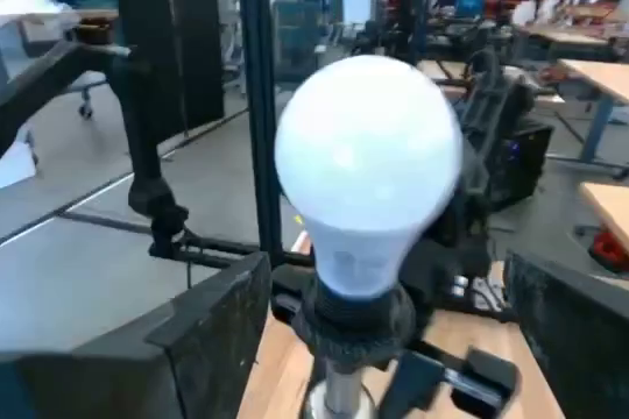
<question>Horizontal and vertical move so the jaws point at the dark socket at <351, 317>? In metres, please. Use signs: + is left and up.</question>
<answer>0.010, -0.055</answer>
<question>Advance the TCP 0.069 meters along its approach direction: would it remain short of the dark socket at <351, 317>? True or false?</question>
<answer>false</answer>
